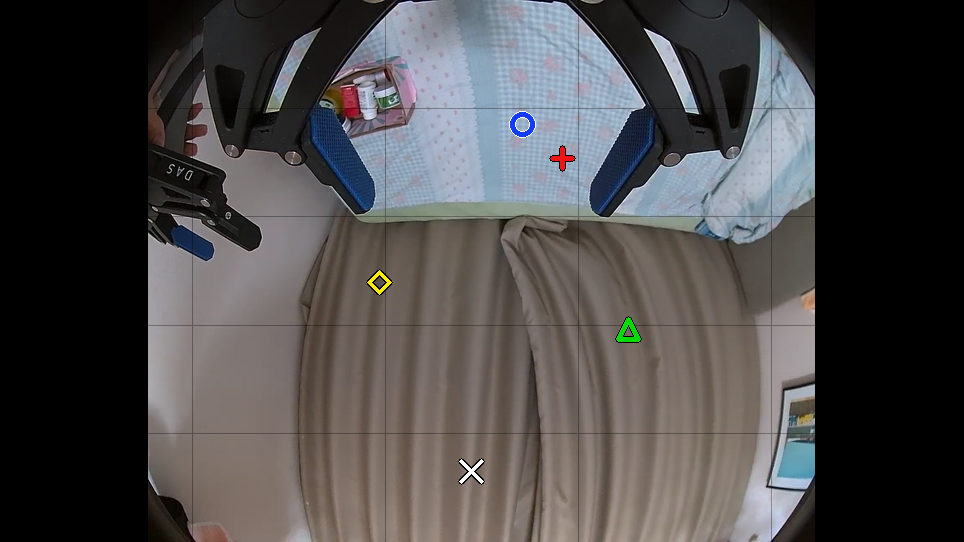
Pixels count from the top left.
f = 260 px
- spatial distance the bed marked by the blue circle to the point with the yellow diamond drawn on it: 78.4 centimetres
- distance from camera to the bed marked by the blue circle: 64.8 centimetres
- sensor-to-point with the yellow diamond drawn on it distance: 97.1 centimetres
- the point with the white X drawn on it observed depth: 63.6 centimetres
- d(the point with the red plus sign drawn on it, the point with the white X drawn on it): 106.2 centimetres
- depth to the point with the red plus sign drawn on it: 75.7 centimetres
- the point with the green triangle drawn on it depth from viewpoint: 79.4 centimetres
